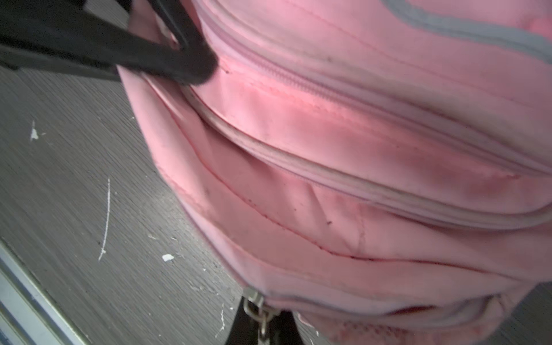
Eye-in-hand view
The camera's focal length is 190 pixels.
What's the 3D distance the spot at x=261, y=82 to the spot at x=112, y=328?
roughly 10.4 inches
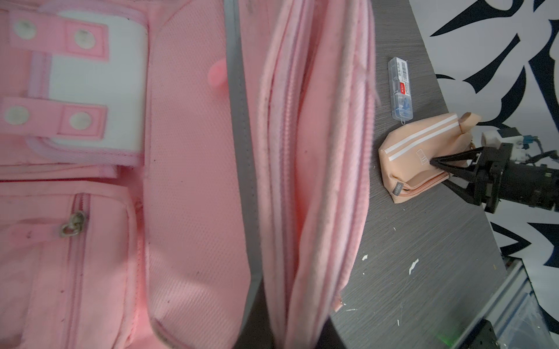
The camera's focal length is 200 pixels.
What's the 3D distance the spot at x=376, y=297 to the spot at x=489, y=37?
roughly 22.8 inches
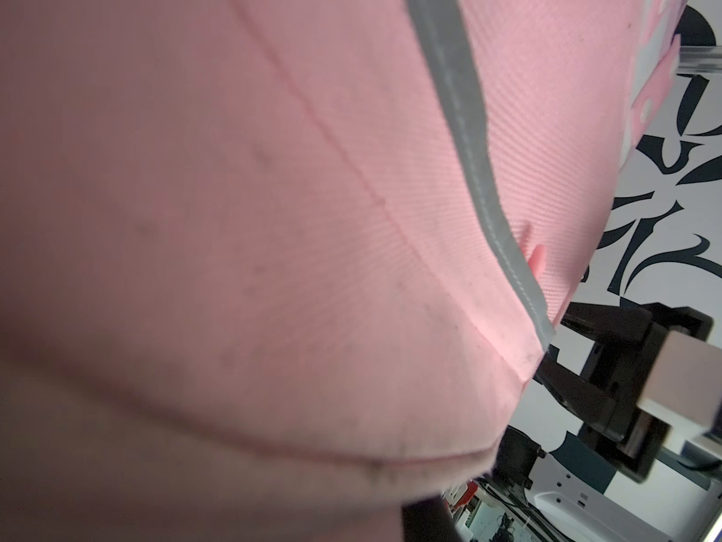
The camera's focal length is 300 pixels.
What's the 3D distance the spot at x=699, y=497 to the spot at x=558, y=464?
roughly 16.3 inches
